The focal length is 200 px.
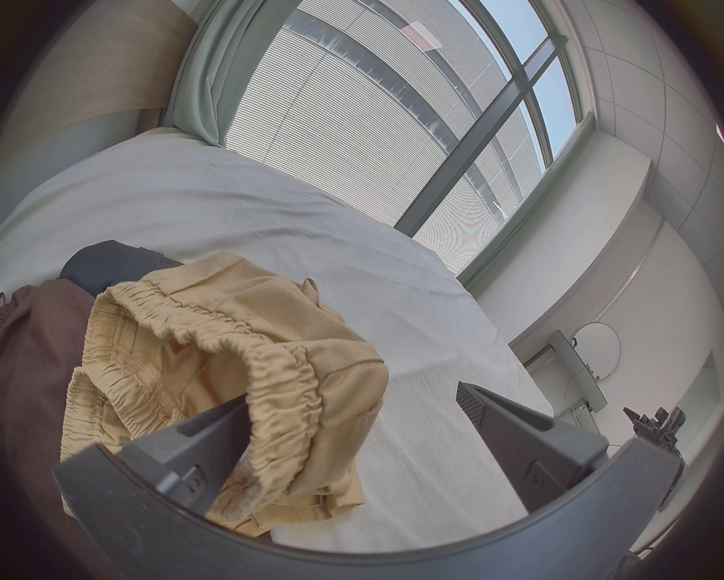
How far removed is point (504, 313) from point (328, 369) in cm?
221.7

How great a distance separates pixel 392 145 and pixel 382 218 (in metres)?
0.519

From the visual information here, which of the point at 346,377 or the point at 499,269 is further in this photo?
the point at 499,269

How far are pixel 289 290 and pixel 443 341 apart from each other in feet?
1.540

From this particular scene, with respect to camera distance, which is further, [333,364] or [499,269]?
[499,269]

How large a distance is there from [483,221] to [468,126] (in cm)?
85.5

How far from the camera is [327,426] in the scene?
7.0cm

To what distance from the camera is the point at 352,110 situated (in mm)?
799

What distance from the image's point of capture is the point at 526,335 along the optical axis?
68.75 inches

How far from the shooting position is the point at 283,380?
6.2cm

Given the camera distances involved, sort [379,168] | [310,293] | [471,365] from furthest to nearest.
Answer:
[379,168]
[471,365]
[310,293]

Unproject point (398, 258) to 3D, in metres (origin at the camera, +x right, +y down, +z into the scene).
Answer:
(0.155, -0.135, 0.810)

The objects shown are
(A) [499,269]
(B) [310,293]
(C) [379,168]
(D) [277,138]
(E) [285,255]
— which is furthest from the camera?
(A) [499,269]

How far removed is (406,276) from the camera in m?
0.687

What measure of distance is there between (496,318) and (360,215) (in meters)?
1.739

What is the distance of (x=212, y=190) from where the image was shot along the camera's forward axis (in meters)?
0.358

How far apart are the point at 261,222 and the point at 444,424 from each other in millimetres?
534

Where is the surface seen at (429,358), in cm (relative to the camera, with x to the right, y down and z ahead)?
(14.6, 14.7, 39.7)

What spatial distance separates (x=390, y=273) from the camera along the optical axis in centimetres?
61.7

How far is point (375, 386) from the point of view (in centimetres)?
9.4

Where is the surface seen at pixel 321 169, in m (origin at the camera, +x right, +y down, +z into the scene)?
(-0.230, -0.682, 0.984)

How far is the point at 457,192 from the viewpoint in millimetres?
1306

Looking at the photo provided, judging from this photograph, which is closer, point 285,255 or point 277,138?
point 285,255
